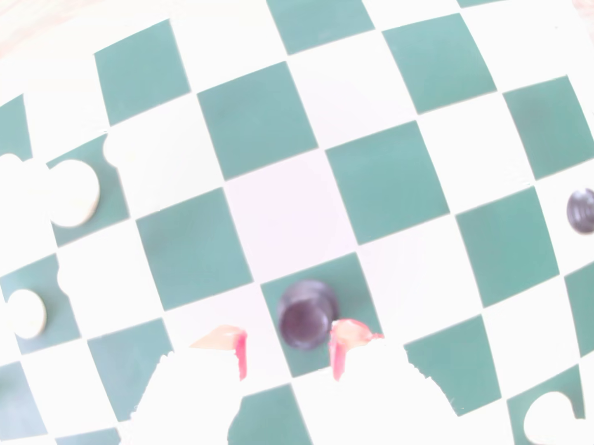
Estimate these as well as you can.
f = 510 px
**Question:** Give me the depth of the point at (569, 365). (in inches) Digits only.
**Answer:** 6.8

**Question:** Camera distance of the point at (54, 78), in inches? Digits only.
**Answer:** 7.6

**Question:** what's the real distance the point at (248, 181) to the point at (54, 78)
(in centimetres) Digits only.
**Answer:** 10.2

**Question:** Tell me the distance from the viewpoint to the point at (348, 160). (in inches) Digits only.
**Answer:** 7.2

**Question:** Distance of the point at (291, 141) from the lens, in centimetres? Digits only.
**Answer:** 18.4

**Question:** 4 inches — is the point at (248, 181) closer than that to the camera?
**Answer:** No.

